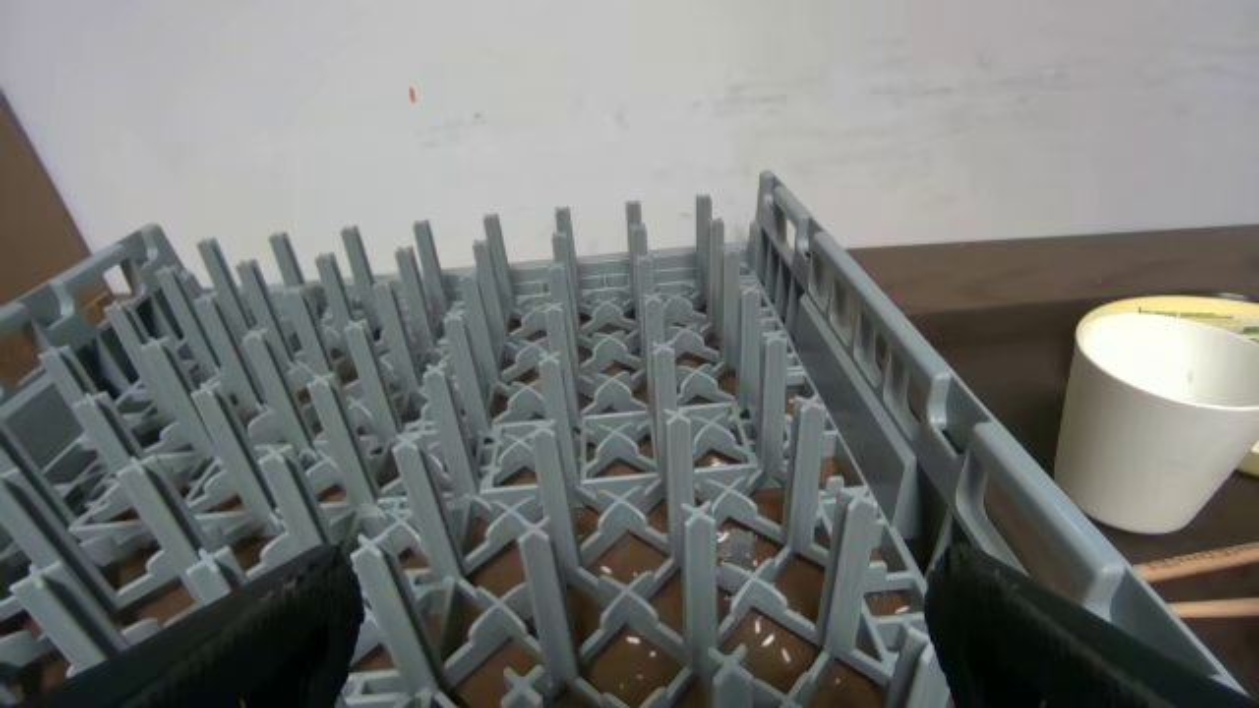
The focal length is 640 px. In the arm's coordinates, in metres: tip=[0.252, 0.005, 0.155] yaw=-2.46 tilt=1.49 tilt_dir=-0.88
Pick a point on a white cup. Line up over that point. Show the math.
White cup: pixel (1161, 412)
Spot straight below the gripper: below the picture
Gap right in the picture ≈ 0.214 m
Gap up in the picture ≈ 0.150 m
Picture right, in the arm's axes = (cos(yaw), sin(yaw)) = (cos(-2.46), sin(-2.46)) = (-0.777, -0.630)
Picture up, in the arm's axes = (-sin(yaw), cos(yaw)) = (0.630, -0.777)
Move = gap right * picture right + gap up * picture up = 0.214 * (-0.777, -0.630) + 0.150 * (0.630, -0.777) = (-0.072, -0.251) m
Target = tip + move = (0.252, 0.005) + (-0.072, -0.251) = (0.180, -0.246) m
Length of the move = sqrt((-0.072)^2 + (-0.251)^2) = 0.261 m
Lined up to begin with (within 0.02 m)? 0.261 >= 0.02, so no
